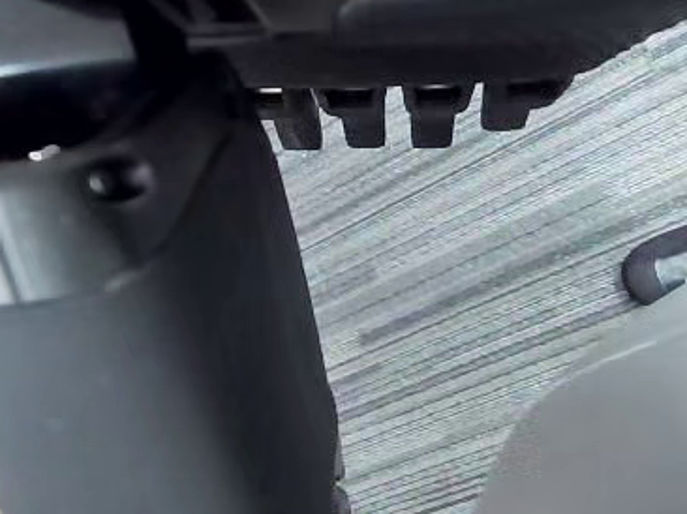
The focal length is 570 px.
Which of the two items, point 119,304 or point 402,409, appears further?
point 402,409

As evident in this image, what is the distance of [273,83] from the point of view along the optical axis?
0.073 meters

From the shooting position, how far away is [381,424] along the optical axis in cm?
63.0

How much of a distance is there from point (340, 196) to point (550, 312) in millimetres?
254

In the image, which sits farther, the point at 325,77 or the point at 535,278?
the point at 535,278

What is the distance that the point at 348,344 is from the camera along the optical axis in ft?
2.097

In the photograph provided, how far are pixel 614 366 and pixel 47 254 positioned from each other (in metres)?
0.146

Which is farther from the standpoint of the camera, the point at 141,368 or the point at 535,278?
the point at 535,278

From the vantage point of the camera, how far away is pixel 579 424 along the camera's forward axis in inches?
5.39

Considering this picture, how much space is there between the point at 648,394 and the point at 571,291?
17.16 inches

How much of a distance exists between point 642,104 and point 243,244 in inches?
21.63

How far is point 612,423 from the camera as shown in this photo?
132mm

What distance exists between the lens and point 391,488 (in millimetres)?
630

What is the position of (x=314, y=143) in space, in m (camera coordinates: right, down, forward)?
(-0.007, -0.028, 0.136)

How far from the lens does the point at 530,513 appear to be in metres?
0.124

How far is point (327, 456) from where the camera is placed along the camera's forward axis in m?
0.094

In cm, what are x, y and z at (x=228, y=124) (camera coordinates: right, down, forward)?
(-1.3, -1.5, 6.4)
